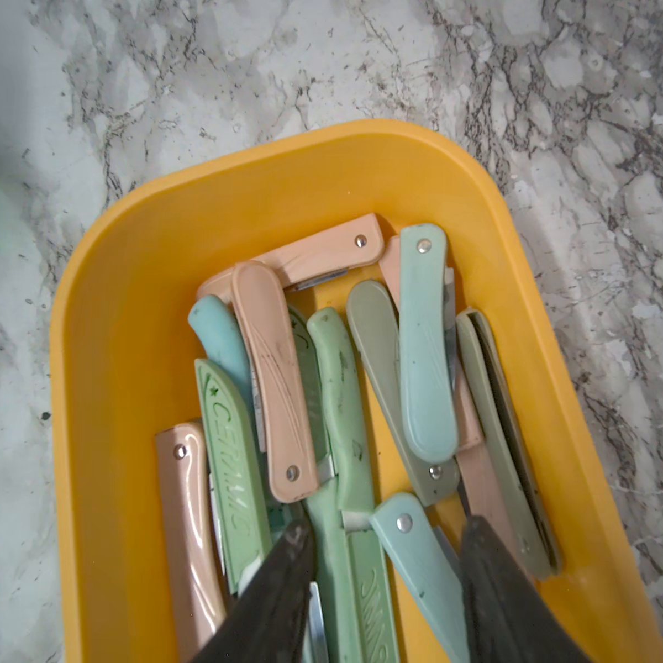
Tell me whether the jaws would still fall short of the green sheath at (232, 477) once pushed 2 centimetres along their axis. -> yes
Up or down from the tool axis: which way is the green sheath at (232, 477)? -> down
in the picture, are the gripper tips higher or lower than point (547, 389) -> lower
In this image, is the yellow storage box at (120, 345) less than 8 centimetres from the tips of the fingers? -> no
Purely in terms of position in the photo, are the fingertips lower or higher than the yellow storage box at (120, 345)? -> lower
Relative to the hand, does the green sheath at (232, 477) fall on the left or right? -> left
